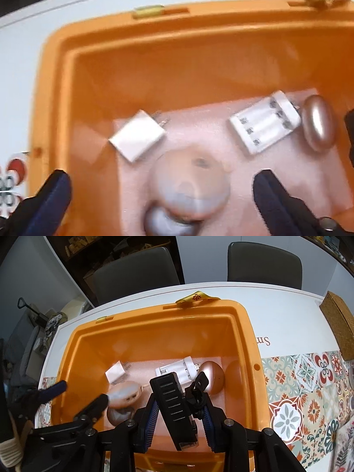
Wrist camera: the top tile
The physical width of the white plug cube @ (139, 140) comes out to 4.8 centimeters.
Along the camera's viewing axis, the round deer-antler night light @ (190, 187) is 19.2 centimeters out.
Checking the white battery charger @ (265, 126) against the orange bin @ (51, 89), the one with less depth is the orange bin.
